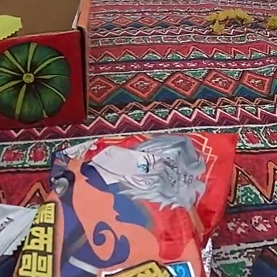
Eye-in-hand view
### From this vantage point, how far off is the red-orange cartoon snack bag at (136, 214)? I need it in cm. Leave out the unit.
12.6

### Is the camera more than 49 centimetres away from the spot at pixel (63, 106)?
Nope

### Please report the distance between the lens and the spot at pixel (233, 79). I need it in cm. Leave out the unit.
31.7

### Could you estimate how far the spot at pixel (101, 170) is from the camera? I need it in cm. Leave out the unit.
14.2

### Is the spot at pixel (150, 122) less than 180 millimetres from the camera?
Nope

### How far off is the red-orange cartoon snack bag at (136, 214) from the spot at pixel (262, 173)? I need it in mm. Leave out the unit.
110

